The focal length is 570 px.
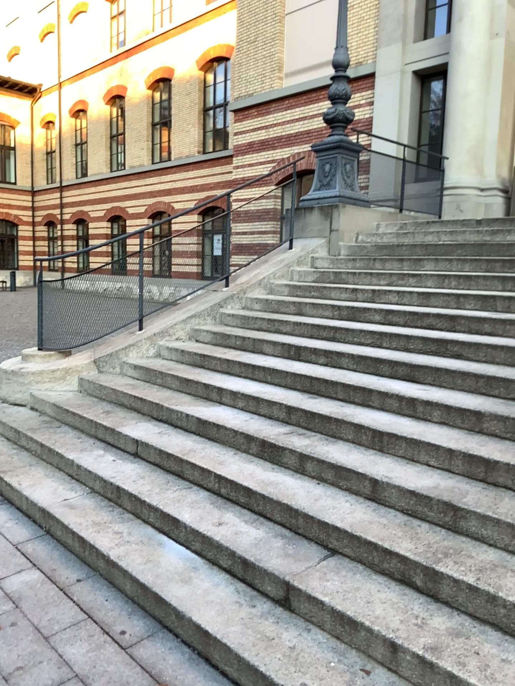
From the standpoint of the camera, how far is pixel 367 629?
214 cm

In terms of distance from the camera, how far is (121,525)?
3.14 metres

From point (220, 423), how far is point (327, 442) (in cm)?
81

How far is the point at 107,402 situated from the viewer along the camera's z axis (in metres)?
4.63

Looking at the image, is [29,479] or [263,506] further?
[29,479]

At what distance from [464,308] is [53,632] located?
3.46 meters

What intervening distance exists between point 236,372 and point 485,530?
93.8 inches

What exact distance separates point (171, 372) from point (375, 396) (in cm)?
191

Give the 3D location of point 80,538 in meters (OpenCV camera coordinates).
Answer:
(-0.96, 1.11, 3.10)

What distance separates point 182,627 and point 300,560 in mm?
583

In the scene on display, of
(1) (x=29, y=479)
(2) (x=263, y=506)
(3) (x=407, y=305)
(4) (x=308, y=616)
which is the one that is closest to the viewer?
(4) (x=308, y=616)

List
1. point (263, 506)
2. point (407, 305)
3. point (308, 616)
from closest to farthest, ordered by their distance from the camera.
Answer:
point (308, 616) < point (263, 506) < point (407, 305)

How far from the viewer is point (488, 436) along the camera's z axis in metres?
2.96

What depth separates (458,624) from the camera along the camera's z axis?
83.0 inches

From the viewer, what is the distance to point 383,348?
164 inches

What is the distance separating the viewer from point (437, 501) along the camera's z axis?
2.66 m

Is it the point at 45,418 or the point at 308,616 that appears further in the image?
the point at 45,418

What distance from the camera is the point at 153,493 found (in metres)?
3.31

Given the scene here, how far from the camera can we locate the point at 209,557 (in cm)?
278

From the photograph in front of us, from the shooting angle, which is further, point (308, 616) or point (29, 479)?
point (29, 479)

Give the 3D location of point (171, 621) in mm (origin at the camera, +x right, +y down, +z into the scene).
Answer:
(-374, 1264, 2500)

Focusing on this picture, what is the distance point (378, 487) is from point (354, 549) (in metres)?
0.39

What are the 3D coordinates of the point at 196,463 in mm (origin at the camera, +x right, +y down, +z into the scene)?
(-362, 766, 3385)
